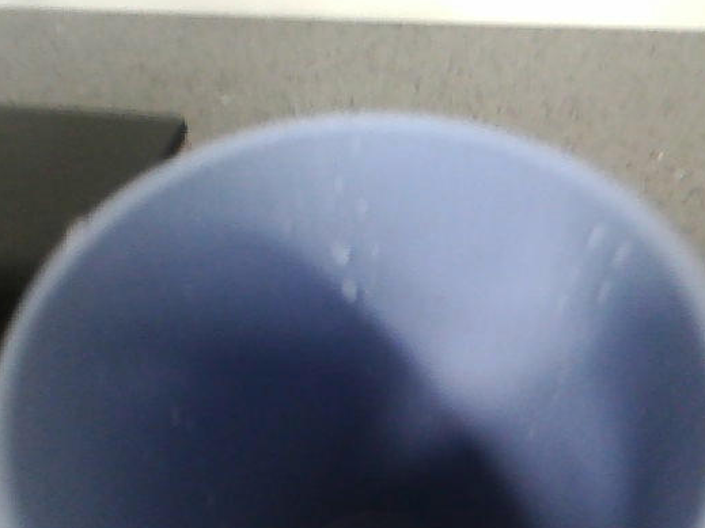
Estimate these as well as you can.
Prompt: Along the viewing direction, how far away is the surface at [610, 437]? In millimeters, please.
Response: Maybe 87 millimeters.

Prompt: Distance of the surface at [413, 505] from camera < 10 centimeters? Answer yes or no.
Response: No.

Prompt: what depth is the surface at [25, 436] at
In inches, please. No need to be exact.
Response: The depth is 3 inches.

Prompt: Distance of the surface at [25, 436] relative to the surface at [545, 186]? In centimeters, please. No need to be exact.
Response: Roughly 7 centimeters.

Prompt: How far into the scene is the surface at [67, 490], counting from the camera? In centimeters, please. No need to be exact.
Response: The depth is 7 centimeters.

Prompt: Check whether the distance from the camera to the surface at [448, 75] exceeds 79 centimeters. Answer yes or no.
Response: No.

